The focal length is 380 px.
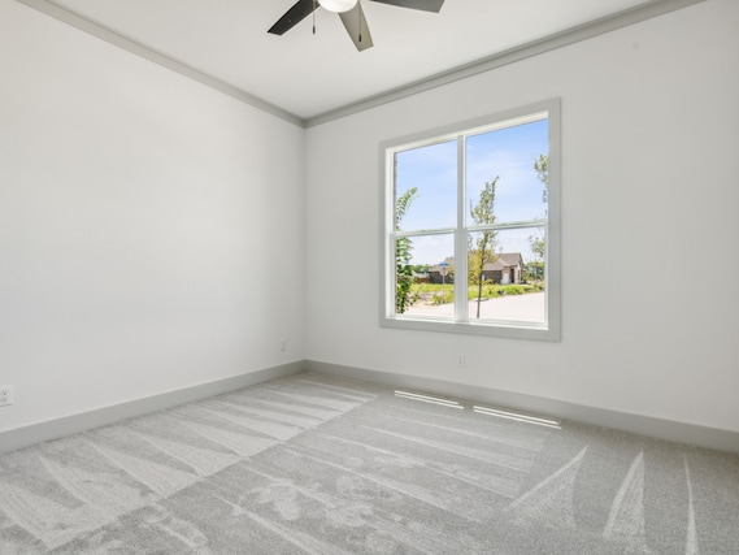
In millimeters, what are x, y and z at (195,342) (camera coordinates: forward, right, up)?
(3478, -1564, -585)

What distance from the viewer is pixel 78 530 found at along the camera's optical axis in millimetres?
1674

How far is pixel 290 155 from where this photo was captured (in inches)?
173

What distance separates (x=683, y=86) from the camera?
2.51m

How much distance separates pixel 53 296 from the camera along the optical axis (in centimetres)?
263

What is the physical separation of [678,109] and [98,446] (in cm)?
439

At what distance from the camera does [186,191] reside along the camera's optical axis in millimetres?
3415

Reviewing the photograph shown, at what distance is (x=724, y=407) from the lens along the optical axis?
2394 millimetres

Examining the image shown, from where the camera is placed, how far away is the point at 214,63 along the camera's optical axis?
11.0ft

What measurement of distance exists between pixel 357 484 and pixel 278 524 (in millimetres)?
479

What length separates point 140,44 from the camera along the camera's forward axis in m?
3.07

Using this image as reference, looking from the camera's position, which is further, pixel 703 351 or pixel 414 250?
pixel 414 250

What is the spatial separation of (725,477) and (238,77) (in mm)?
4579

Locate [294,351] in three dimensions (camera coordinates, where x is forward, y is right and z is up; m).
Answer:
(4.43, -0.86, -0.85)

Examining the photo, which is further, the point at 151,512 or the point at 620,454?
the point at 620,454

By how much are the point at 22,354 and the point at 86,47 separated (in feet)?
7.13

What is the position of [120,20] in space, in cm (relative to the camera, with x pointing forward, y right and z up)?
(278, -179, 184)

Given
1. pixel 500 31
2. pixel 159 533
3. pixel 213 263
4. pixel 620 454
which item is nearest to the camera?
pixel 159 533

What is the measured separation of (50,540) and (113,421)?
1407 mm

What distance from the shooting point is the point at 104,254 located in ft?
9.45

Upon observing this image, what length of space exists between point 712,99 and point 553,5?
1.19 m

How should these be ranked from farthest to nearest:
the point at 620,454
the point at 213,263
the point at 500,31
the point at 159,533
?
the point at 213,263, the point at 500,31, the point at 620,454, the point at 159,533

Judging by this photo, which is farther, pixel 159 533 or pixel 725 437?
pixel 725 437
